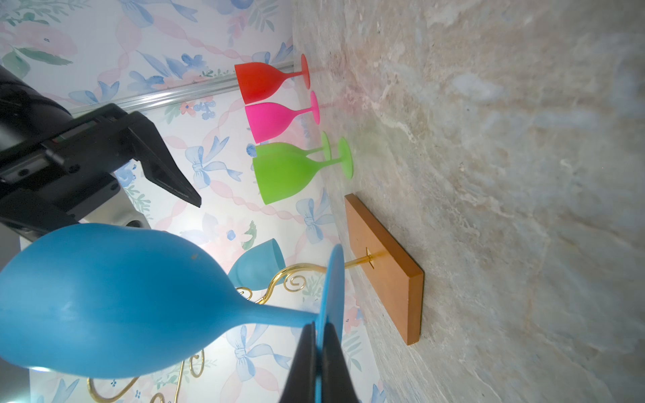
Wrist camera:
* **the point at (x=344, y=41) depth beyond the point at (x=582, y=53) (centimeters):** 21.3
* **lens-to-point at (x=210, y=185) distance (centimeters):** 74.7
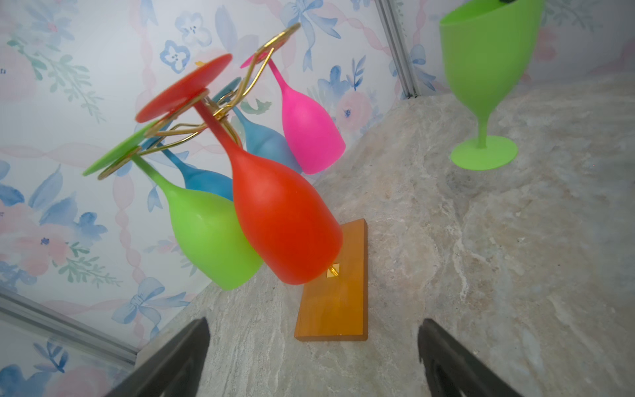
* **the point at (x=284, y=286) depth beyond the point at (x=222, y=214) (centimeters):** 24.6
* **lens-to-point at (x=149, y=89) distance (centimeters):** 52.0
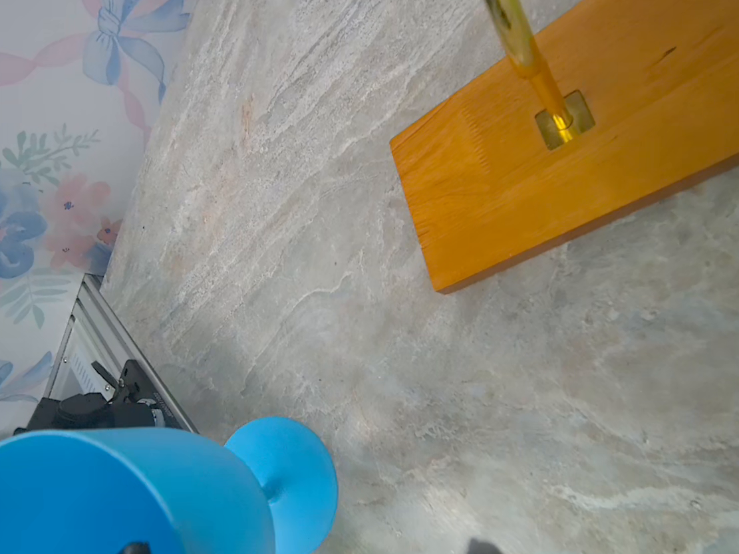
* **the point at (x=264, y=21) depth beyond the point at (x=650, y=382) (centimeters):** 23.9
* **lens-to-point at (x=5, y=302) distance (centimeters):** 59.8
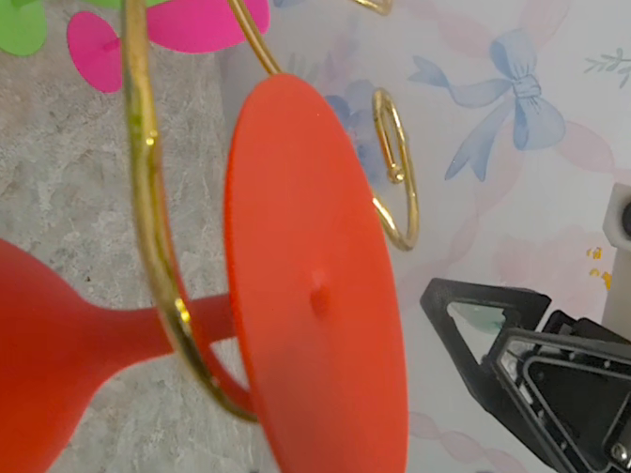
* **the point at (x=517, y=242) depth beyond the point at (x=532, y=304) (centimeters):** 38.5
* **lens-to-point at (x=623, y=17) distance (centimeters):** 68.0
